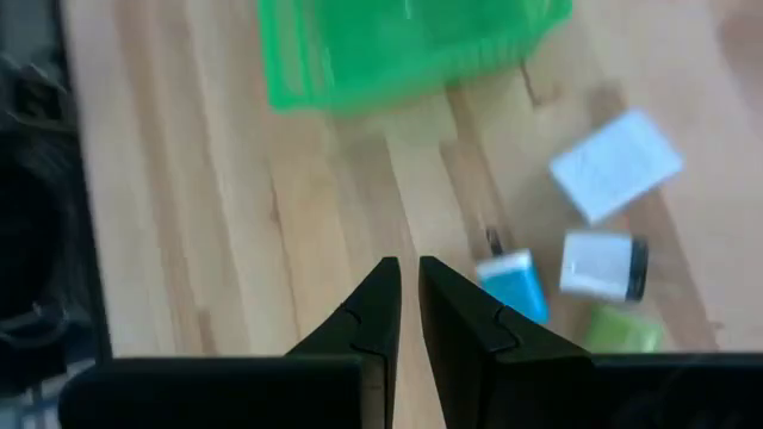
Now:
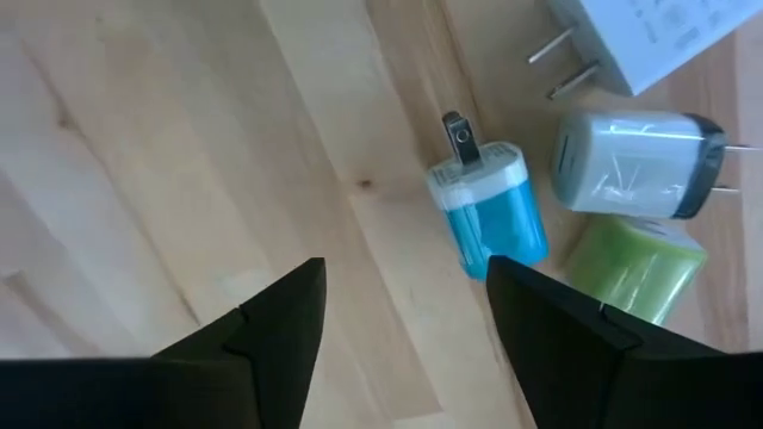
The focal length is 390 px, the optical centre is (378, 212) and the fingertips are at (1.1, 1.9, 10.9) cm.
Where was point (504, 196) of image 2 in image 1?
[517, 275]
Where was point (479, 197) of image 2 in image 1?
[500, 272]
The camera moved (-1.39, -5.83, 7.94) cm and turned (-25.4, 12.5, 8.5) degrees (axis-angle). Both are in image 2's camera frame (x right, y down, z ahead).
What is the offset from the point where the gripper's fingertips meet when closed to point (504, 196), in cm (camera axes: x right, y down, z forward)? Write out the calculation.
Match in image 1: (517, 275)
Lens distortion: small
Corrected for the turn = (517, 275) rotated by (25.4, -12.5, -8.5) degrees = (424, 85)
Parallax in y = 85 - 196 = -111 px
Pixels from centre = 85 - 212 = -127 px
Depth = (focal length * move down - pixels from centre * move ahead) / parallax = (390 * (-5.83) - (-127) * 7.94) / (-111) = (-2273.7 - (-1008.38)) / (-111) = -1265.32 / (-111) = 11.4 cm
Right of the camera = (x - centre x) * depth / focal length = (504 - 378) * 11.4 / 390 = 3.7 cm
Down from the camera = (y - centre y) * depth / focal length = (196 - 212) * 11.4 / 390 = -0.5 cm
Offset = (right, down, depth) - fingertips = (3.7, -0.5, 11.4) - (1.1, 1.9, 10.9) = (2.6, -2.4, 0.5) cm
Between the fingers? no
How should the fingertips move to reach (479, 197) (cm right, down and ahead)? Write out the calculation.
Match in image 1: (500, 272)
Lens distortion: small
Corrected for the turn = (500, 272) rotated by (25.4, -12.5, -8.5) degrees = (408, 84)
Parallax in y = 84 - 197 = -113 px
Pixels from centre = 84 - 212 = -128 px
Depth = (focal length * move down - pixels from centre * move ahead) / parallax = (390 * (-5.83) - (-128) * 7.94) / (-113) = (-2273.7 - (-1016.32)) / (-113) = -1257.38 / (-113) = 11.1 cm
Right of the camera = (x - centre x) * depth / focal length = (479 - 378) * 11.1 / 390 = 2.9 cm
Down from the camera = (y - centre y) * depth / focal length = (197 - 212) * 11.1 / 390 = -0.4 cm
Offset = (right, down, depth) - fingertips = (2.9, -0.4, 11.1) - (1.1, 1.9, 10.9) = (1.8, -2.3, 0.2) cm
Between the fingers? no
